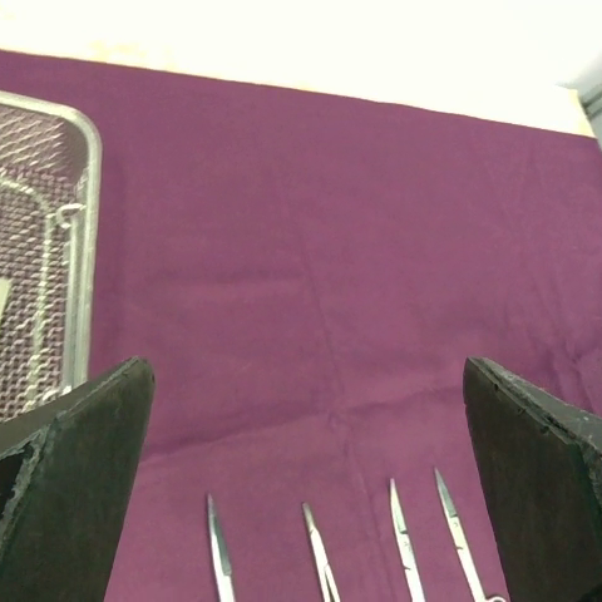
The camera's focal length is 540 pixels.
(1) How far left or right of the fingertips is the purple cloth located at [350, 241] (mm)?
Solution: 40 mm right
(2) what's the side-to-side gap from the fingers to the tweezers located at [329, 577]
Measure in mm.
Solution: 16 mm right
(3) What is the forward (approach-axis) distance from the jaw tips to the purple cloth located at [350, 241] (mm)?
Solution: 279 mm
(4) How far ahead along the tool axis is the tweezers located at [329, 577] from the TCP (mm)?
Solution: 14 mm
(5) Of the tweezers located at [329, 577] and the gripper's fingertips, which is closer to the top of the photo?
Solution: the gripper's fingertips
